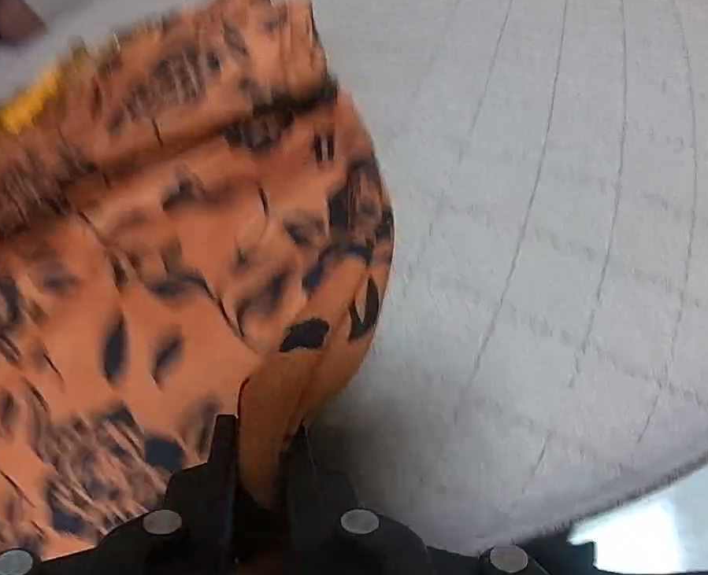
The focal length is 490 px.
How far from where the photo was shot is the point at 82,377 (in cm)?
18.0

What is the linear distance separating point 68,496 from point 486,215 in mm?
204

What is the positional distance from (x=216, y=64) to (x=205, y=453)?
193mm

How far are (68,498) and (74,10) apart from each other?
69.8 cm

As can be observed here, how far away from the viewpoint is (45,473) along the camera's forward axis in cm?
16.9

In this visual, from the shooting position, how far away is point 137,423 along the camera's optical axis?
0.551ft

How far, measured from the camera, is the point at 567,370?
14.4 centimetres

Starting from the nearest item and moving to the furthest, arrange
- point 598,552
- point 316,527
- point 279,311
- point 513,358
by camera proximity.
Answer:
point 316,527 < point 598,552 < point 513,358 < point 279,311

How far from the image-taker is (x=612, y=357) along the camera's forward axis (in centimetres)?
14.1

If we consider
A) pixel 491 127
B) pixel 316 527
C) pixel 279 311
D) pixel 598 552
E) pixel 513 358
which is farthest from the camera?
pixel 491 127

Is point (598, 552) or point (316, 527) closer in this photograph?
point (316, 527)

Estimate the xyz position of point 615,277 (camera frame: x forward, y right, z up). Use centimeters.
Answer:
(15.3, 9.3, 0.4)

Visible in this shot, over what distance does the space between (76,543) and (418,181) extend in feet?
0.676

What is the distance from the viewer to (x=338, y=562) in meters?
0.071

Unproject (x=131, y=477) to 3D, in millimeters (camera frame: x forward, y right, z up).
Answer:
(161, -83, -74)

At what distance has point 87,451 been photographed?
16.9cm

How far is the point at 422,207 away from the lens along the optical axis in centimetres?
18.8

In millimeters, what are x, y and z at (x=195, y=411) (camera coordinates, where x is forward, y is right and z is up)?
(164, -56, -45)

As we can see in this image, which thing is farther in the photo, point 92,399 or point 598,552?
point 92,399

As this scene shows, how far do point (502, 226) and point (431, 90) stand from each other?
0.275 ft

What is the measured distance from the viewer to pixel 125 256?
20.5 cm

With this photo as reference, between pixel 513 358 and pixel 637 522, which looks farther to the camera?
pixel 513 358

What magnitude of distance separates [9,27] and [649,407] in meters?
0.865
